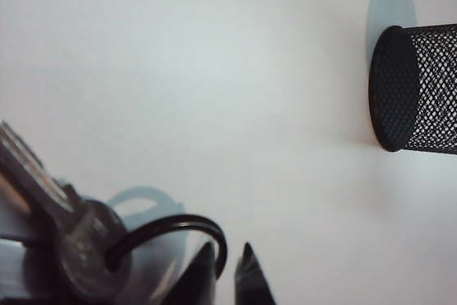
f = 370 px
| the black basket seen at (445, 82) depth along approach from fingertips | 14.3 centimetres |
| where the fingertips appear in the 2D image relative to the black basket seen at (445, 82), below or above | below |
